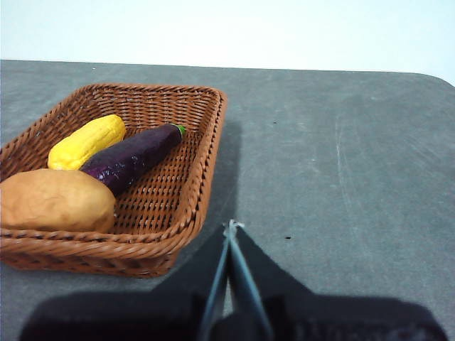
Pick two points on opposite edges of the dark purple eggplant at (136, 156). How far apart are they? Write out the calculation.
Actual span ≈ 4.1 cm
Endpoints: (123, 140), (148, 171)
Span in pixels = √((148 − 123)² + (171 − 140)²) = 40 px
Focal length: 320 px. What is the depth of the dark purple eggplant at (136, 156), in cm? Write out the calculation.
Depth = focal length × actual span ÷ span in pixels = 320 × 4.1 ÷ 40 = 32.8 cm
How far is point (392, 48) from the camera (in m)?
0.680
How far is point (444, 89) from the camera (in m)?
0.627
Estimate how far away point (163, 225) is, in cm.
28.8
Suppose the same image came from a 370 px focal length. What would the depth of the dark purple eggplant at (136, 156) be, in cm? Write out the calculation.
Depth = focal length × actual span ÷ span in pixels = 370 × 4.1 ÷ 40 = 37.9 cm
